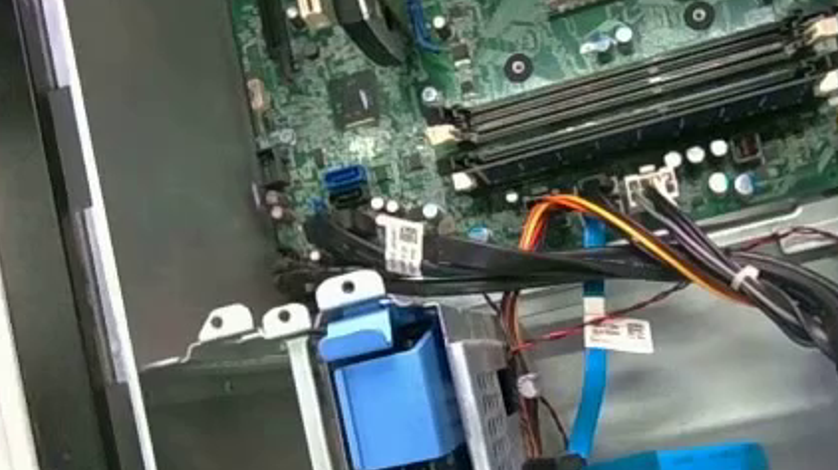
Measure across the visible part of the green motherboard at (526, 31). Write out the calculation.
Real span ≈ 25.0 cm
Endpoints: (241, 53), (835, 8)
Span in pixels = √((835 − 241)² + (53 − 8)²) = 596 px
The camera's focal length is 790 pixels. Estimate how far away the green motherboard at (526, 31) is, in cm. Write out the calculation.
Depth = focal length × real span ÷ span in pixels = 790 × 25.0 ÷ 596 = 33.1 cm
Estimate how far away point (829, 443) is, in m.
0.321
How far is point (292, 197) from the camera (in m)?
0.347
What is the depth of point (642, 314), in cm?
33.6
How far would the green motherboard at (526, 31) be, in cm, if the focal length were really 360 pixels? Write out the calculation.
Depth = focal length × real span ÷ span in pixels = 360 × 25.0 ÷ 596 = 15.1 cm
